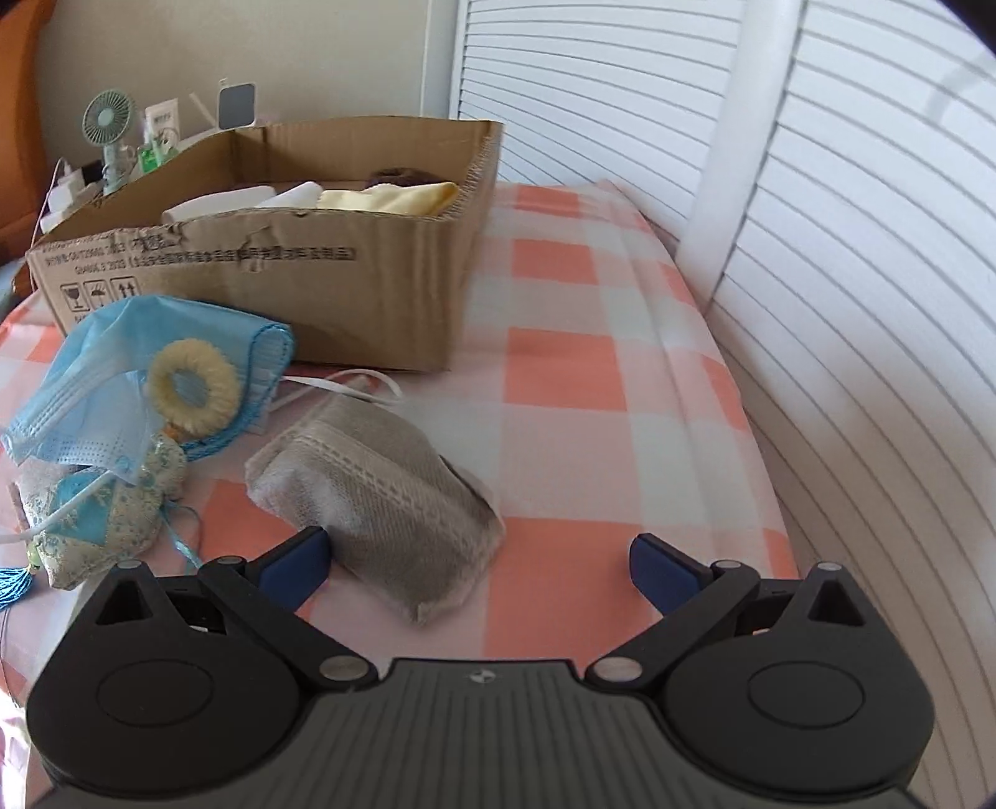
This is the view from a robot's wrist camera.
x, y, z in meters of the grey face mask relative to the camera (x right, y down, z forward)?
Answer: -0.022, 0.030, 0.138
